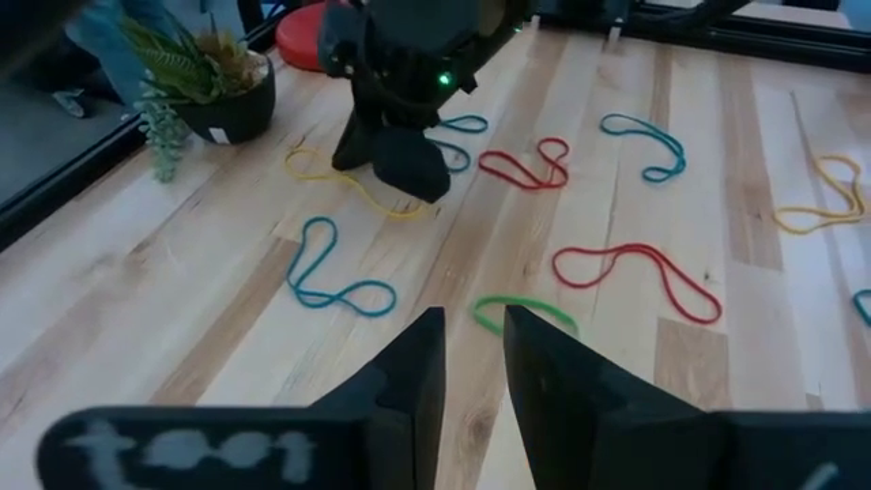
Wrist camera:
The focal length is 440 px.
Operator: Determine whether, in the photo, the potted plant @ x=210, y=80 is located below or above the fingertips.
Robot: Above.
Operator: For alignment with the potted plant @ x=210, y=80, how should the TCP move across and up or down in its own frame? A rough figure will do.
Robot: 21 cm to the left, 6 cm up.
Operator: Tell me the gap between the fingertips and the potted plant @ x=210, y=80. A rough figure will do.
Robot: 37 cm.
